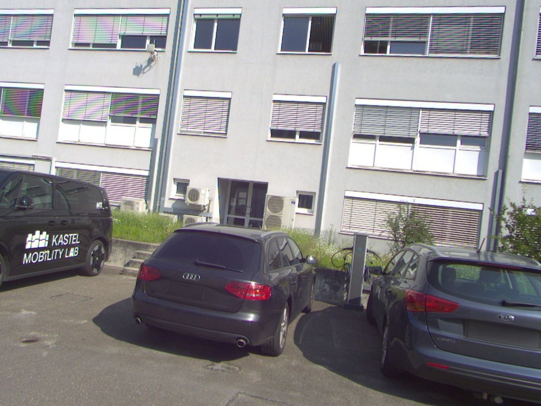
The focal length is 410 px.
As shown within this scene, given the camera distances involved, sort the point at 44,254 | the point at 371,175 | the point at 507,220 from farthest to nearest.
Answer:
the point at 371,175 → the point at 507,220 → the point at 44,254

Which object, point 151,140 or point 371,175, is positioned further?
point 151,140

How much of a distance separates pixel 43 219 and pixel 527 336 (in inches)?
258

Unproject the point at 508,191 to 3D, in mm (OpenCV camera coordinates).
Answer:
(7392, -338, 13711)

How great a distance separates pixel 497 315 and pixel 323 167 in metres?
11.1

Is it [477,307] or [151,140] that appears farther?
[151,140]

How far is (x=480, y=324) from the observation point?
390 cm

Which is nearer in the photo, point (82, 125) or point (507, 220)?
point (507, 220)

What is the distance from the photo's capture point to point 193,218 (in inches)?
574

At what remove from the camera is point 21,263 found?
603 cm

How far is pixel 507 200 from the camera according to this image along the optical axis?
1368 centimetres

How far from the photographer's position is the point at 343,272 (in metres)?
8.87

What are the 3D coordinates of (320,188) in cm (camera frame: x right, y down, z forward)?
(169, -47, 1452)

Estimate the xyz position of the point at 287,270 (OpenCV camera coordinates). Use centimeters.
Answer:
(20, 81, 520)

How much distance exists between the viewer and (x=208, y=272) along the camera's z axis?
4.20 meters

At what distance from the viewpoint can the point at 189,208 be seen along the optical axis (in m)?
15.1

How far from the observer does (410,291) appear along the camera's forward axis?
4.41 meters

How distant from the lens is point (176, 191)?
50.8 feet

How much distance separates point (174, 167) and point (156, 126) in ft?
5.77

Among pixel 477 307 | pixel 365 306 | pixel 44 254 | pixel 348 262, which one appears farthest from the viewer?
pixel 348 262

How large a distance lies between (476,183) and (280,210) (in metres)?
6.28

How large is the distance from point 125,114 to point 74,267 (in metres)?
9.85

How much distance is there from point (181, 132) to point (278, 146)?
382cm
